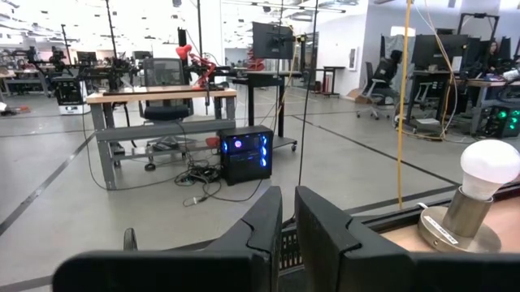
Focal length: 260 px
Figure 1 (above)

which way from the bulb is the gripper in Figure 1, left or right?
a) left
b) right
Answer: a) left
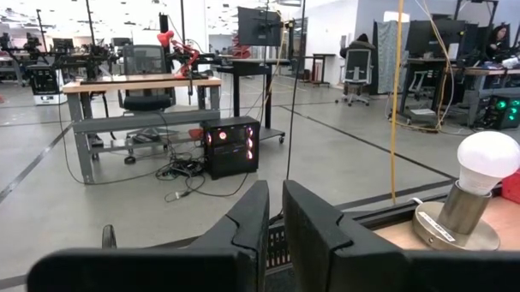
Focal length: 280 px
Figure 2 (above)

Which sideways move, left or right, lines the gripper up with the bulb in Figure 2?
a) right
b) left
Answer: a) right
